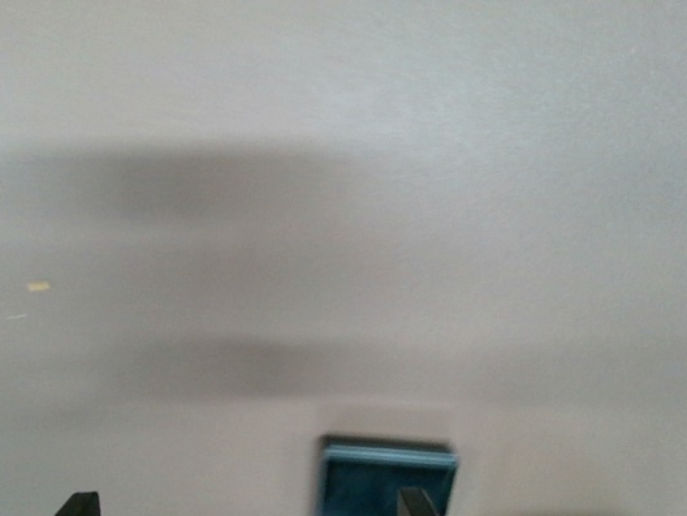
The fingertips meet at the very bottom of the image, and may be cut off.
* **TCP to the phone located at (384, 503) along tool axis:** 111 millimeters
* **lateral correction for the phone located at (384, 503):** 69 millimeters right
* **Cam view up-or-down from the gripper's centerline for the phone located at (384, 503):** down
